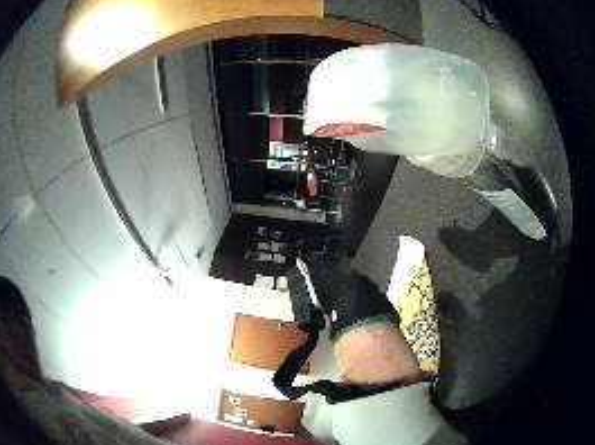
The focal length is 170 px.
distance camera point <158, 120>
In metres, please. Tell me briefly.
Roughly 1.51 m from the viewpoint.
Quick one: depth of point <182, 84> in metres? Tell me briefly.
Maybe 1.69 m.
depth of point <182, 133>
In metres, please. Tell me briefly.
I'd say 2.06 m.
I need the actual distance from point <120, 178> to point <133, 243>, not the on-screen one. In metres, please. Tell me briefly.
Somewhere around 0.79 m.
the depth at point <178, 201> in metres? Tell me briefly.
Depth: 2.33 m.
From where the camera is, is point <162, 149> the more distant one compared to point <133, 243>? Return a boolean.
true
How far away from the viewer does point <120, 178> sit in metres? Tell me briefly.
Estimated at 1.19 m.
